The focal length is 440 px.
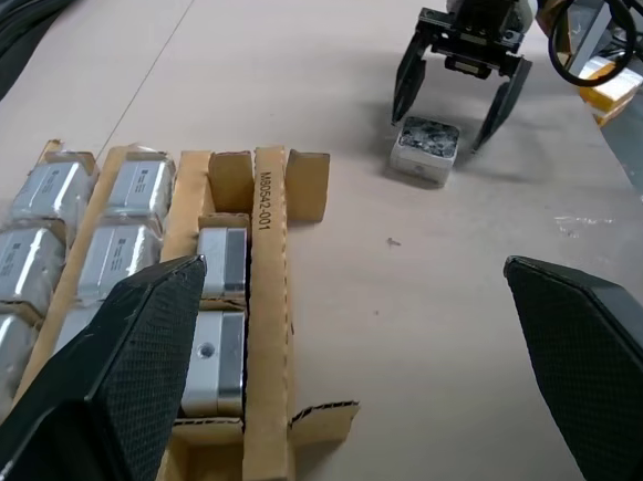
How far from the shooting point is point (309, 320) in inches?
8.98

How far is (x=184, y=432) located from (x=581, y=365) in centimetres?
13.2

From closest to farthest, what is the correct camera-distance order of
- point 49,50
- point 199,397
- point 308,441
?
point 199,397 → point 308,441 → point 49,50

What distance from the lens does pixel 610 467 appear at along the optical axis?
0.067 metres

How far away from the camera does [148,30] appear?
1.380 feet

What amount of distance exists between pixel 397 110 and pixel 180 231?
0.634ft

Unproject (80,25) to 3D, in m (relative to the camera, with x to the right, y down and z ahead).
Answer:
(-0.234, -0.209, 0.419)

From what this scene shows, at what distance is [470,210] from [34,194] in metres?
0.249

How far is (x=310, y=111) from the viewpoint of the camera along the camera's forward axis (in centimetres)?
34.8

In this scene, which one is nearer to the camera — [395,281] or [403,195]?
[395,281]

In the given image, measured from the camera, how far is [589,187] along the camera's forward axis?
0.312 meters

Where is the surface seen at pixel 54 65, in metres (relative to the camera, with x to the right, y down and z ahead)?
(-0.230, -0.151, 0.372)

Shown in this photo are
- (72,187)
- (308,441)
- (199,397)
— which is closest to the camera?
(199,397)

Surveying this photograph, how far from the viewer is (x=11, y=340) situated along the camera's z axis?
16.6cm

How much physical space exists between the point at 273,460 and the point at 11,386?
0.102 m

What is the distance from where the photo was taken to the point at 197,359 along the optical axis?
16.0 centimetres

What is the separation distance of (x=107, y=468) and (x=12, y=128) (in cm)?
34.1

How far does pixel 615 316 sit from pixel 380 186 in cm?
23.4

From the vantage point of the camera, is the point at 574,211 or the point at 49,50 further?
the point at 49,50

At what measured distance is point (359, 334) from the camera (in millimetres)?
224

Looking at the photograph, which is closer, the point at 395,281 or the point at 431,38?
the point at 395,281

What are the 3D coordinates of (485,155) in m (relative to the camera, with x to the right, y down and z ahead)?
(0.121, -0.063, 0.325)

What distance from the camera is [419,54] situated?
315 millimetres
